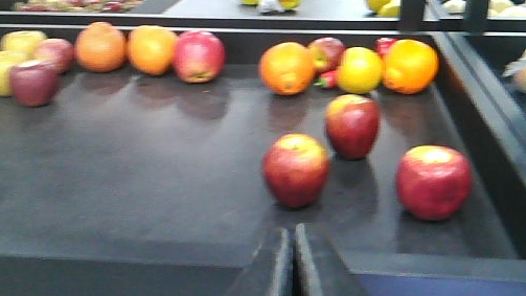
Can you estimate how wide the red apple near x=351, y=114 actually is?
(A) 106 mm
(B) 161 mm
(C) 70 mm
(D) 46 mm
C
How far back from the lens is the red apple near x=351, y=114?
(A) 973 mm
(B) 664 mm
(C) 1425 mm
B
